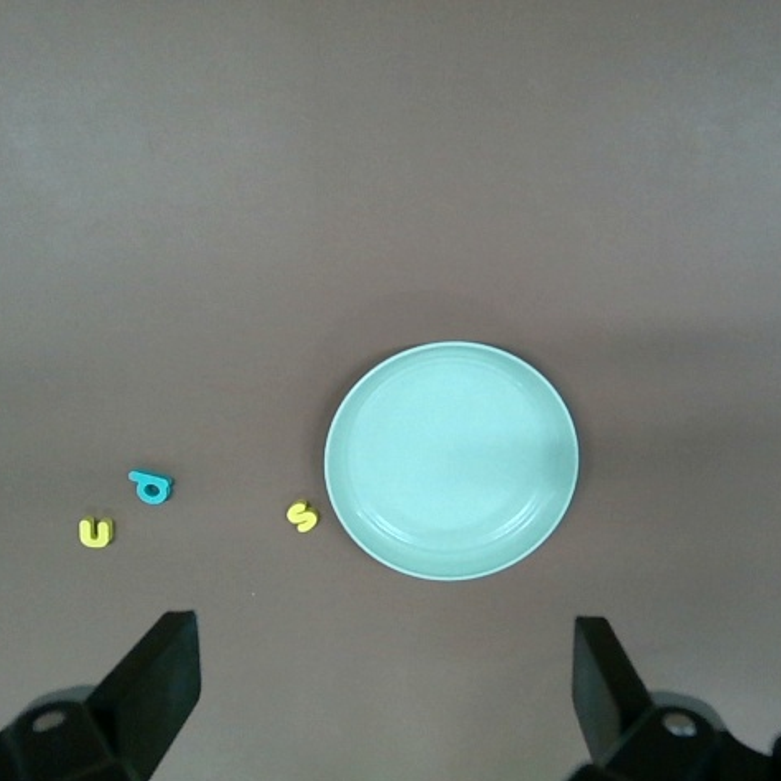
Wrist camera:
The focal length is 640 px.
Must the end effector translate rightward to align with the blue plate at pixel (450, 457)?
Yes
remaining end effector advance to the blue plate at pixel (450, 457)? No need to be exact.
Roughly 14 in ahead of the tips.
